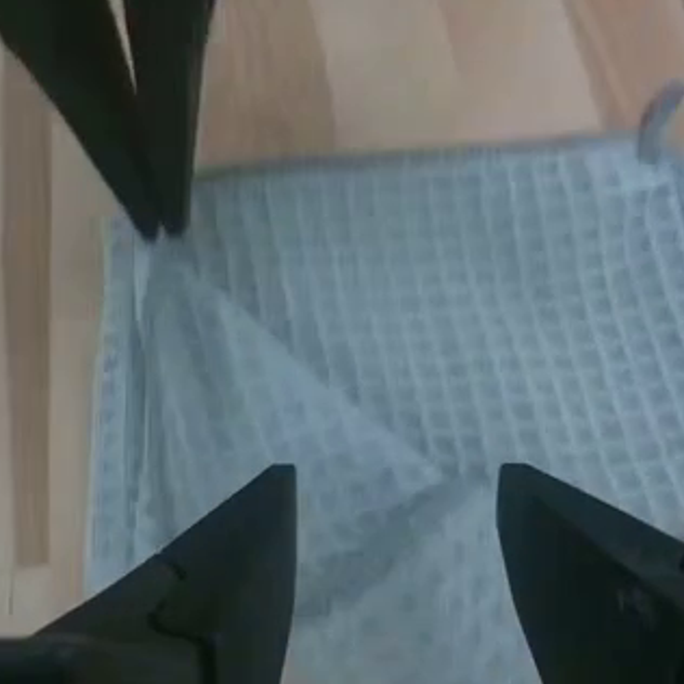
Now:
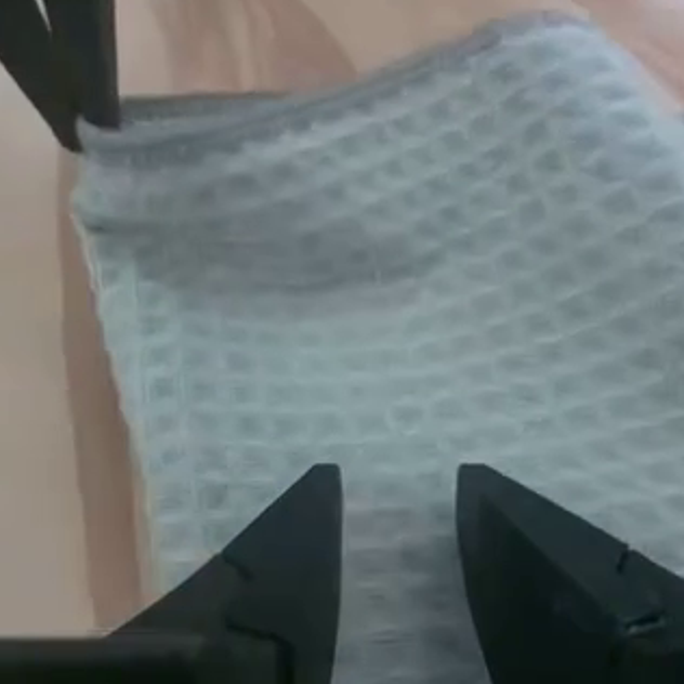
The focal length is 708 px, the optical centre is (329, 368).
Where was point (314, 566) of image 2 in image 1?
on the gripper
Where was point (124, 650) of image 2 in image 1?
on the gripper
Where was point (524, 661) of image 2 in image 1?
on the gripper
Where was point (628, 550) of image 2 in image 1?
on the gripper
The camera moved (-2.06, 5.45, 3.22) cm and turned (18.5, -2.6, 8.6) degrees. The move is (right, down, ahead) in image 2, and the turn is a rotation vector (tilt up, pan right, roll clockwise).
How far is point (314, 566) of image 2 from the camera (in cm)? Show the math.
Same point in image 1: it moves with the camera, so can't triangulate
Estimated depth ≈ 7.8 cm
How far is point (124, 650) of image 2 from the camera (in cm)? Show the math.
Same point in image 1: it moves with the camera, so can't triangulate
Estimated depth ≈ 3.6 cm
